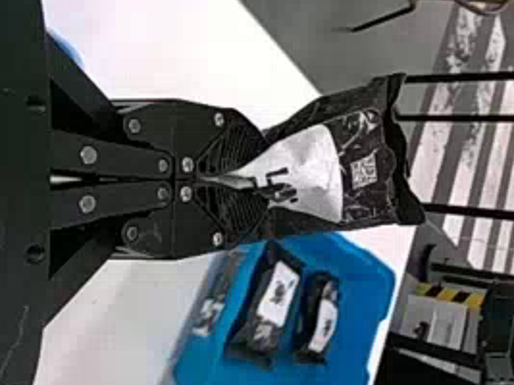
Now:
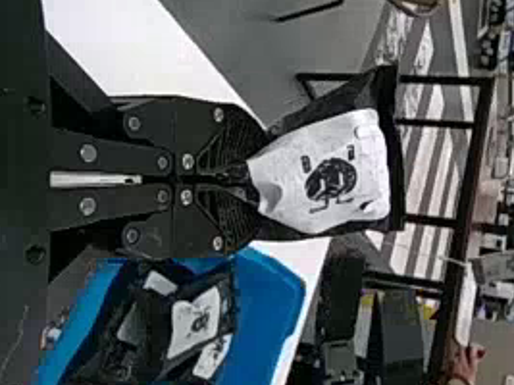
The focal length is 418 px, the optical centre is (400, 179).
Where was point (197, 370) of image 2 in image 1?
[312, 344]
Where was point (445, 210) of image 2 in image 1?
out of view
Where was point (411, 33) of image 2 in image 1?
[481, 28]
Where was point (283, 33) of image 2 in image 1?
[360, 42]
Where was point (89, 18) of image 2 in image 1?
[230, 64]
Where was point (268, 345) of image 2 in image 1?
[366, 328]
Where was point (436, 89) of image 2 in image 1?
[509, 84]
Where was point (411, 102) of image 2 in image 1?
[484, 98]
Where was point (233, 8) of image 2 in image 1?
[315, 24]
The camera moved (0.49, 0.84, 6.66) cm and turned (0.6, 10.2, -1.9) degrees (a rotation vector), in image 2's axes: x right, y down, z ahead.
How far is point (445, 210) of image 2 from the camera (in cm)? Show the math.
Match in image 1: out of view, so can't triangulate
Depth ≈ 589.9 cm
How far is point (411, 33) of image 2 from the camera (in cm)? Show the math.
Match in image 1: (481, 28)
Lens distortion: small
With the camera's turn undone = (481, 28) rotated by (-0.6, -10.2, 1.9) degrees = (410, 37)
Shift in y = 37 − 33 = 4 px, too small to triangulate
Depth ≈ 368.5 cm
